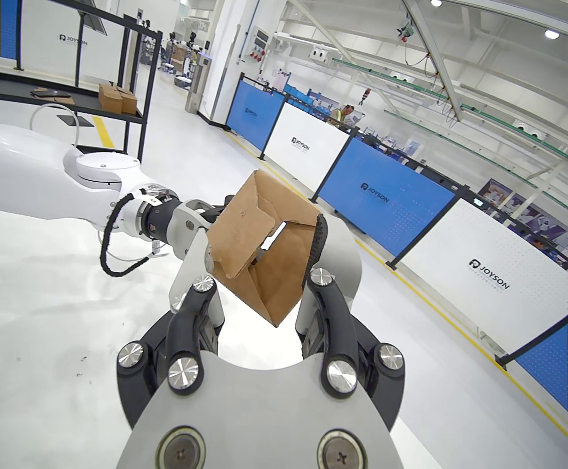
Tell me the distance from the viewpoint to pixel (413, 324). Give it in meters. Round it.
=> Maybe 1.7 m.
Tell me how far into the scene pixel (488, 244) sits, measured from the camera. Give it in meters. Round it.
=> Depth: 1.9 m.
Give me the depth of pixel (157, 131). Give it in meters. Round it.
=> Approximately 2.6 m.
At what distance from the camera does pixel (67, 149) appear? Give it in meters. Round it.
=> The depth is 0.3 m.
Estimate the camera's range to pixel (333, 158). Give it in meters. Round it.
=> About 2.6 m from the camera.
